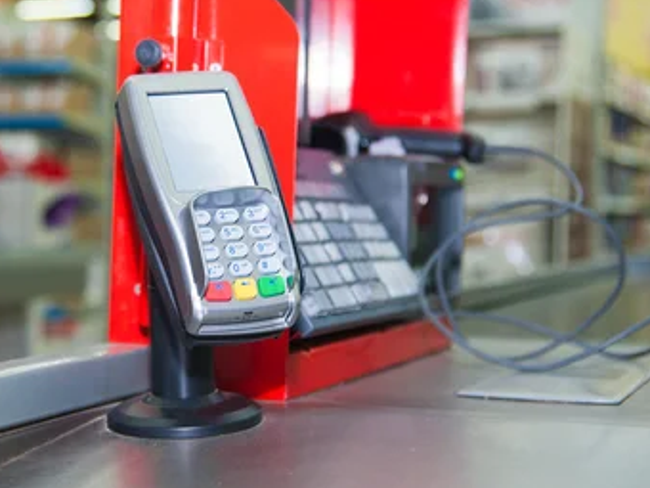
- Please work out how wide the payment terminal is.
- 0.094 m
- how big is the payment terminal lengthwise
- 0.231 m
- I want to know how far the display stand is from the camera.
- 1.151 m
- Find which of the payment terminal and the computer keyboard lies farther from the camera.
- The computer keyboard
